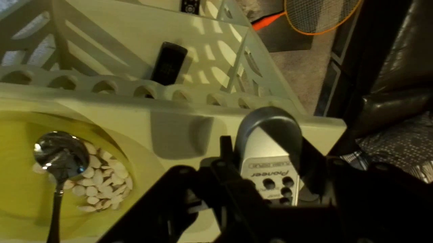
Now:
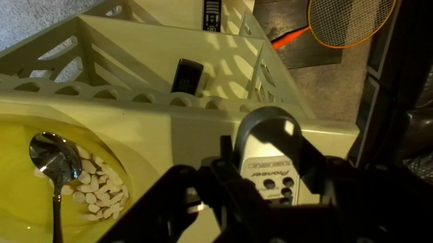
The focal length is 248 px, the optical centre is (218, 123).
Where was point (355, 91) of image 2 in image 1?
[319, 75]
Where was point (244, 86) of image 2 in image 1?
[225, 72]
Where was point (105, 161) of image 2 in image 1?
[115, 156]
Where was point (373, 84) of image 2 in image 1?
[335, 69]
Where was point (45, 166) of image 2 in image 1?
[49, 163]
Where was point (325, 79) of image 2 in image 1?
[293, 62]
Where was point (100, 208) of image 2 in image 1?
[99, 199]
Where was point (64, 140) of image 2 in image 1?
[72, 137]
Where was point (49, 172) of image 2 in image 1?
[52, 169]
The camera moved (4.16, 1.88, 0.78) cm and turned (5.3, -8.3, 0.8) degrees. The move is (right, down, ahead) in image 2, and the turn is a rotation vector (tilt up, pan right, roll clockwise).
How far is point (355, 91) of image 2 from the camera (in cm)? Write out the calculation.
Same point in image 1: (319, 75)
Lens distortion: small
Without the rotation = (319, 75) rotated by (-5.3, 8.3, -0.8) degrees = (361, 94)
Shift in x = 361 - 355 = 6 px, too small to triangulate
Depth by eye ≈ 156.7 cm
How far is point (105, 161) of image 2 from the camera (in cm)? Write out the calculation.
Same point in image 1: (115, 156)
Lens distortion: small
Without the rotation = (115, 156) rotated by (-5.3, 8.3, -0.8) degrees = (154, 179)
Shift in x = 154 - 105 = 49 px
Pixels from centre = 154 - 218 = -64 px
Depth = (focal length × move right - pixels from centre × move ahead) / shift = (248 × 4.16 - (-64) × 0.78) / 49 = (1031.68 - (-49.92)) / 49 = 1081.6 / 49 = 22.1 cm
